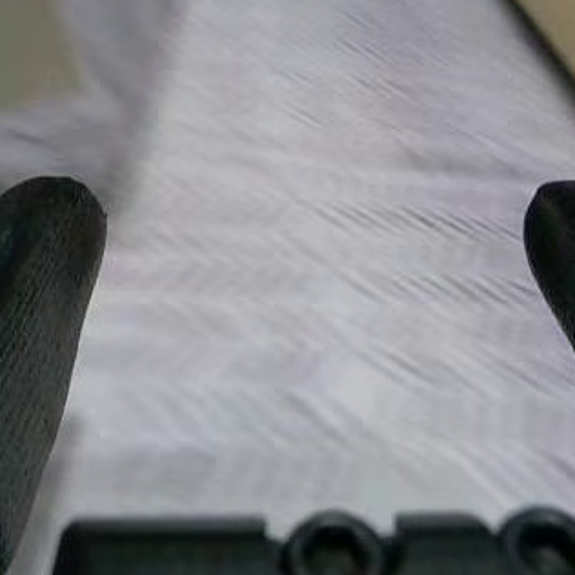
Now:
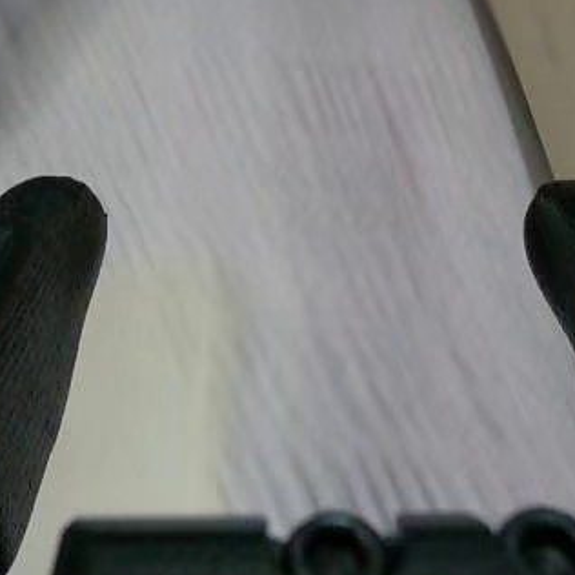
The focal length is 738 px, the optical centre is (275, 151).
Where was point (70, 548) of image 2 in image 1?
on the gripper
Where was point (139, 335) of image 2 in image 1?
[344, 454]
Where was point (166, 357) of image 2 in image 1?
[380, 479]
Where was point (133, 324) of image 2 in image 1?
[334, 441]
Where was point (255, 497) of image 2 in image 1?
out of view
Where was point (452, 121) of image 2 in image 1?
hidden
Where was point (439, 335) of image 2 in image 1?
out of view
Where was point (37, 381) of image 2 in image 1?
on the gripper
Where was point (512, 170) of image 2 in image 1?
out of view
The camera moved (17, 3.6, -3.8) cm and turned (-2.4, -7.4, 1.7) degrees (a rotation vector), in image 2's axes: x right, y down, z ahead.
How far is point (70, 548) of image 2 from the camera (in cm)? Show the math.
Same point in image 1: it moves with the camera, so can't triangulate
Depth: about 5.0 cm
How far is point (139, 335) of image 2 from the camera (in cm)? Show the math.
Same point in image 1: (344, 454)
Lens distortion: small
Corrected for the turn = (344, 454) rotated by (2.4, 7.4, -1.7) degrees = (449, 421)
Parallax in x = 449 - 139 = 310 px
Pixels from centre = 449 - 275 = 174 px
Depth = (focal length * move right - pixels from centre * move ahead) / parallax = (738 * 17 - 174 * (-3.8)) / 310 = (12546 - (-661.2)) / 310 = 13207.2 / 310 = 42.6 cm
